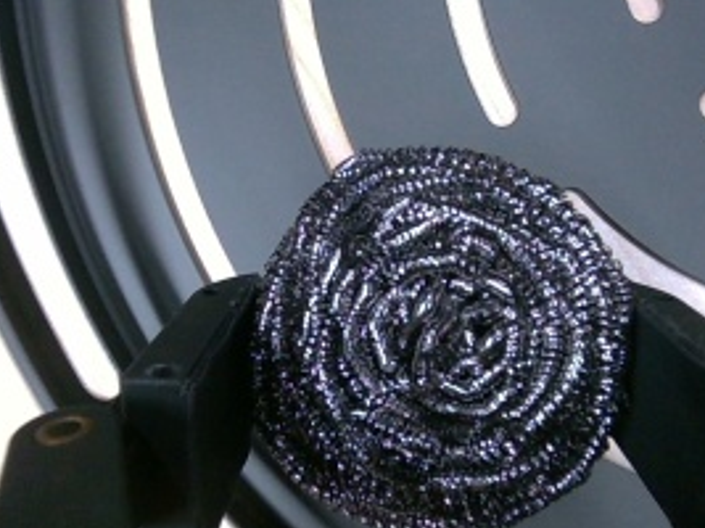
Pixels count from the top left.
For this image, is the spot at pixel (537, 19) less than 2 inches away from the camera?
No
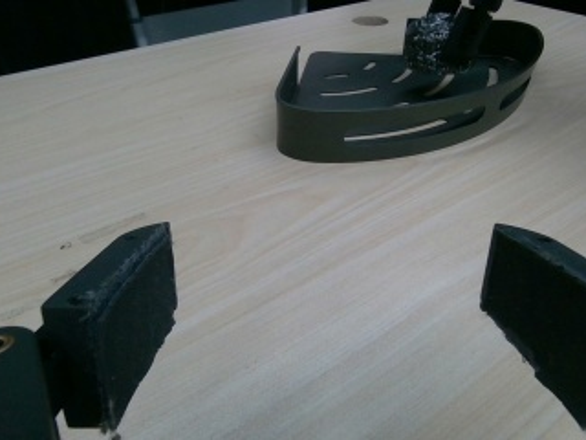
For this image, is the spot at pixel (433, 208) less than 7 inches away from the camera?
No
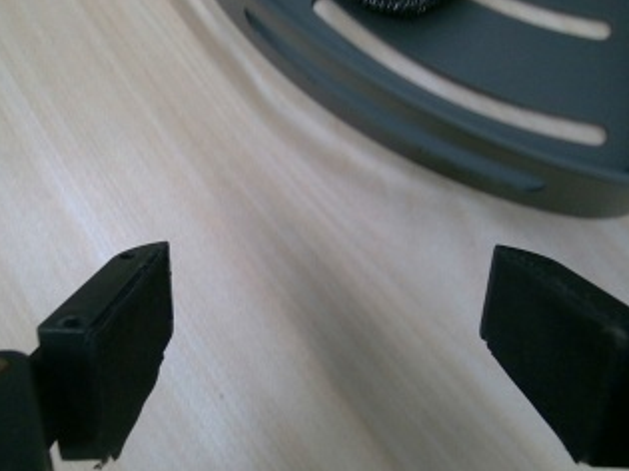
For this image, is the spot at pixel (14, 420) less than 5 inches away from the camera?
Yes
